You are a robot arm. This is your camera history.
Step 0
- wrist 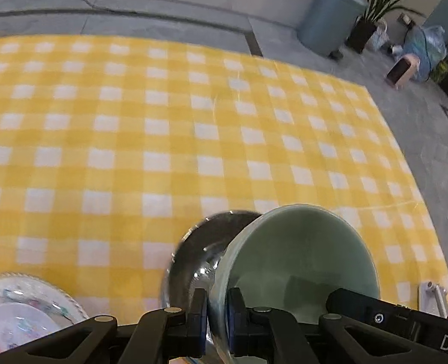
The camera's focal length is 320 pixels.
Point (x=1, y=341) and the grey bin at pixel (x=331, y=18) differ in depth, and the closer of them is point (x=1, y=341).
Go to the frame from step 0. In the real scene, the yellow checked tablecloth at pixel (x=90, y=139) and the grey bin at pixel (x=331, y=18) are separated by 1414 mm, point to point.
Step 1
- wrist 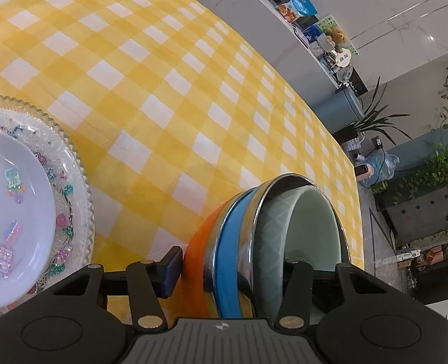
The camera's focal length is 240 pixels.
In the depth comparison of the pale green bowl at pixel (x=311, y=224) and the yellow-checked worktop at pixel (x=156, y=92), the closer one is the pale green bowl.
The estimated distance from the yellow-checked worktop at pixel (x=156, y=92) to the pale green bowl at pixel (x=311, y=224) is 188 mm.
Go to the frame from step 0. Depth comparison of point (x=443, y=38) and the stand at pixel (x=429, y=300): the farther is point (x=443, y=38).
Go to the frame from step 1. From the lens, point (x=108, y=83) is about 190 mm away.
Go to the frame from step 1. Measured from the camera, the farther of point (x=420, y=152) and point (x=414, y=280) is point (x=414, y=280).
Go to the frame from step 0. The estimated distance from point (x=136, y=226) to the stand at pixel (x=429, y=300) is 394 mm.
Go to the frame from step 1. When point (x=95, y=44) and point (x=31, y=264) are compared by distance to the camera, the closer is point (x=31, y=264).
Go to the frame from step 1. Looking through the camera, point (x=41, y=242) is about 98 mm away.
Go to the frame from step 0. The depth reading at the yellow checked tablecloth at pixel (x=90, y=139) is 338 mm.
